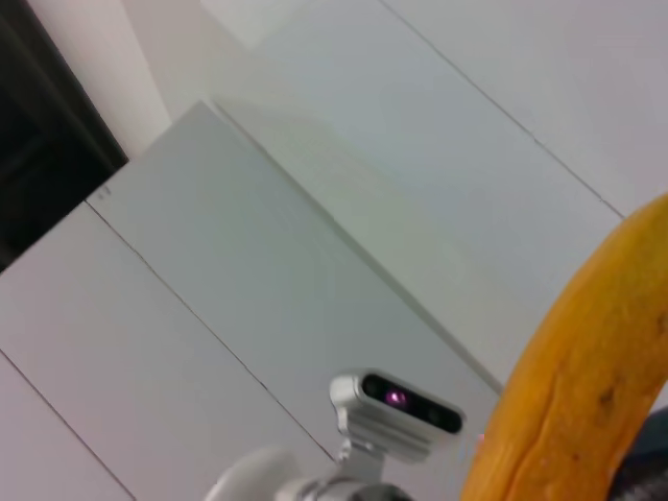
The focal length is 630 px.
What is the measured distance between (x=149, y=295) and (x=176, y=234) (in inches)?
5.75

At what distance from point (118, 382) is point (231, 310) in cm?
27.7

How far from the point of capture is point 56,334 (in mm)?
1366

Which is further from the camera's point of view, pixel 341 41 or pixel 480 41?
pixel 341 41

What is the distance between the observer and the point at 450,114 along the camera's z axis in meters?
0.689

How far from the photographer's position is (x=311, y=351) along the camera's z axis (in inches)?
52.99

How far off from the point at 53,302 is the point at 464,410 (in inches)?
35.73

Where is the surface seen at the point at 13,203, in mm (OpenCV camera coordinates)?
(-2042, -309, 3972)

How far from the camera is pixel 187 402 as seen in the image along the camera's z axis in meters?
1.336

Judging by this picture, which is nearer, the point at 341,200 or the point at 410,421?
the point at 410,421

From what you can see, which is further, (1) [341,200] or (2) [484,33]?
(1) [341,200]

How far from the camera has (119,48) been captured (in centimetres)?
168.0

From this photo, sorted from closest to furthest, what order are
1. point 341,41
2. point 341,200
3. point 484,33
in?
point 484,33 < point 341,41 < point 341,200

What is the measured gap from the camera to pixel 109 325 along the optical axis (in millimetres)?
1367

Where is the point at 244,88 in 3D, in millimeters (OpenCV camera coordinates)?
(-177, -303, 1167)

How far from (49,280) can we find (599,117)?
4.014 ft

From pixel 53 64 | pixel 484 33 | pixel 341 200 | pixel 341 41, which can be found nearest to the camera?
pixel 484 33

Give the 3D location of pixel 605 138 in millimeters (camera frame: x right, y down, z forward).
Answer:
(222, -96, 534)

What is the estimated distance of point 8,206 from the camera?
396.1 centimetres

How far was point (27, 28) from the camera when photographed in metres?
2.617

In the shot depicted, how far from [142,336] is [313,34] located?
0.824 m

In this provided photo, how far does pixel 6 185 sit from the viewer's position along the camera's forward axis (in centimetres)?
390.4

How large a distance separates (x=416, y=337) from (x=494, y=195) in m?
0.642
